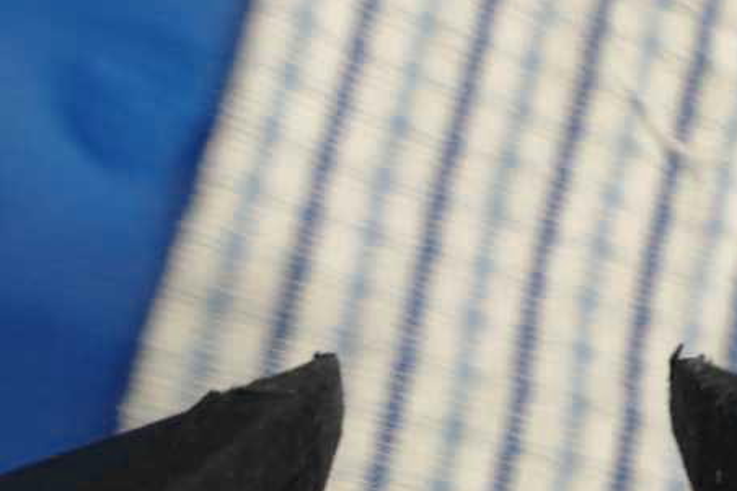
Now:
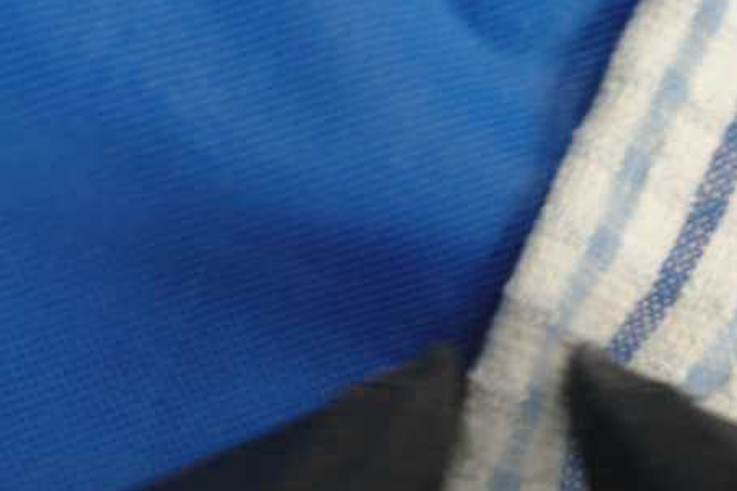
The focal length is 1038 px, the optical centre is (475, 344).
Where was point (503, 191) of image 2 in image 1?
[129, 273]
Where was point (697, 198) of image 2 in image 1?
[281, 264]
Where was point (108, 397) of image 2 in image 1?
out of view
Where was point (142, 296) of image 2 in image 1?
out of view
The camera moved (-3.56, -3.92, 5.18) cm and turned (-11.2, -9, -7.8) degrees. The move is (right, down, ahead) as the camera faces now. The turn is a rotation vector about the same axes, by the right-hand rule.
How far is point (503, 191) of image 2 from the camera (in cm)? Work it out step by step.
Same point in image 1: (129, 273)
Lens distortion: small
Corrected for the turn = (129, 273) rotated by (11.2, 9, 7.8) degrees = (320, 35)
Disparity in x = 320 − 503 = -183 px
Pixels from centre = 320 − 475 = -155 px
Depth = (focal length × move right − pixels from centre × move ahead) / disparity = (1038 × (-3.56) − (-155) × 5.18) / (-183) = (-3695.28 − (-802.9)) / (-183) = -2892.38 / (-183) = 15.8 cm
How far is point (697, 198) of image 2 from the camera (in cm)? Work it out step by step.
Same point in image 1: (281, 264)
Lens distortion: small
Corrected for the turn = (281, 264) rotated by (11.2, 9, 7.8) degrees = (469, 42)
Disparity in x = 469 − 697 = -228 px
Pixels from centre = 469 − 475 = -6 px
Depth = (focal length × move right − pixels from centre × move ahead) / disparity = (1038 × (-3.56) − (-6) × 5.18) / (-228) = (-3695.28 − (-31.08)) / (-228) = -3664.2 / (-228) = 16.1 cm
